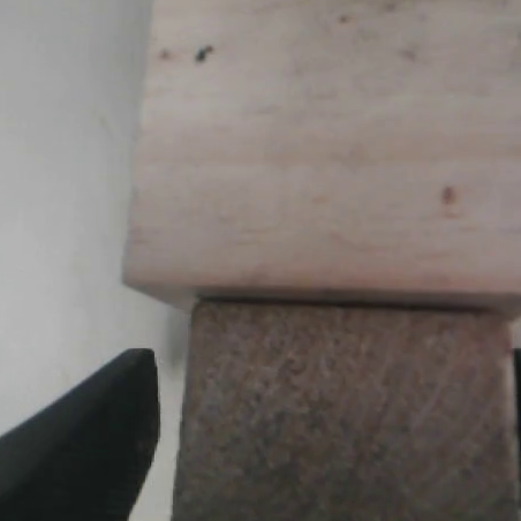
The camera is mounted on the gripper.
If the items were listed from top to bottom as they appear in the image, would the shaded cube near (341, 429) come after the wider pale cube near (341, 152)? Yes.
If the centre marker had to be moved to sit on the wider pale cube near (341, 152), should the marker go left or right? Right.
